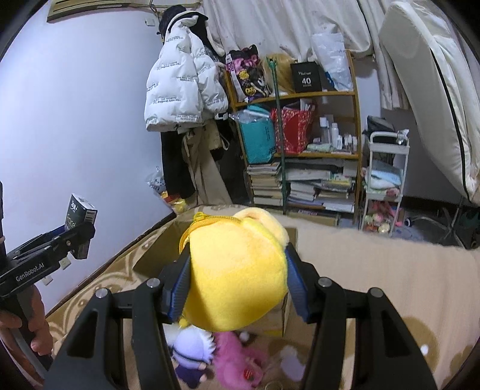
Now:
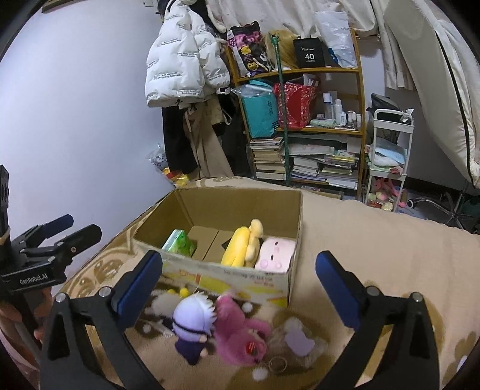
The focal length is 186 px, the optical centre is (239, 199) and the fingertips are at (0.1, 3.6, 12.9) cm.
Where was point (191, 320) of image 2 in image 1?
[190, 349]
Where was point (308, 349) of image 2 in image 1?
[303, 374]
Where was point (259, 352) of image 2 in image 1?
[255, 378]
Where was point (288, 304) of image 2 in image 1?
[283, 334]
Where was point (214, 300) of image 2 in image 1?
[213, 331]
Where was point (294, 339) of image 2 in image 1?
[289, 365]
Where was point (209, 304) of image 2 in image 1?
[208, 335]
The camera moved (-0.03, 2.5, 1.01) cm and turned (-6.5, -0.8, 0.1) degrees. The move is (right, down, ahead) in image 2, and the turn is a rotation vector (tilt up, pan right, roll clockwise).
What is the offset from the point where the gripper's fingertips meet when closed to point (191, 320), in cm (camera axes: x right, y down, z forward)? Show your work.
Same point in image 1: (190, 349)
Lens distortion: too large to triangulate
Depth ≈ 18.6 cm
Right of the camera ≈ -5.9 cm
Down from the camera ≈ 14.9 cm
Offset = (right, down, depth) - fingertips = (-5.9, 14.9, 18.6) - (0.1, 3.6, 12.9) = (-6.0, 11.3, 5.7) cm
Between the fingers? no
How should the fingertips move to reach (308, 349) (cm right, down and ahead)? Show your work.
Same point in image 1: (303, 374)
Lens distortion: too large to triangulate
Depth ≈ 16.6 cm
Right of the camera ≈ 8.9 cm
Down from the camera ≈ 19.2 cm
Offset = (right, down, depth) - fingertips = (8.9, 19.2, 16.6) - (0.1, 3.6, 12.9) = (8.8, 15.6, 3.7) cm
Between the fingers? no
